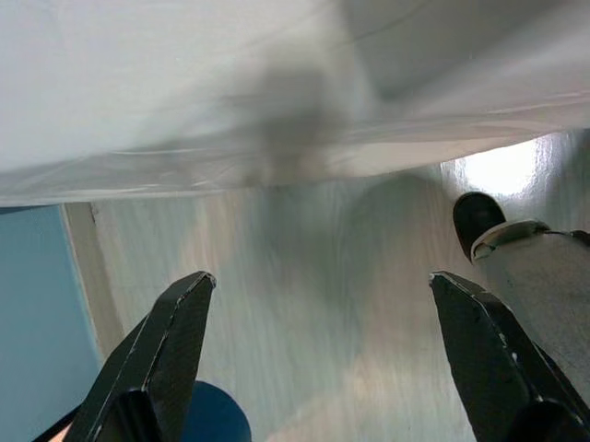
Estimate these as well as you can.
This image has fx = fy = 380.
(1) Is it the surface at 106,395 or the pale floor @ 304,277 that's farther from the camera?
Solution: The pale floor @ 304,277
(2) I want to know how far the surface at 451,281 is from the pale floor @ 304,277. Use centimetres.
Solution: Approximately 55.9cm
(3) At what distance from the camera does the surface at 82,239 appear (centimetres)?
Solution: Approximately 74.9cm
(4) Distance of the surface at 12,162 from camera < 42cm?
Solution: Yes
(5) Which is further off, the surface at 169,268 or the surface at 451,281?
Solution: The surface at 169,268
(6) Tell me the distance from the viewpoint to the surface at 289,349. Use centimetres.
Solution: Approximately 69.2cm
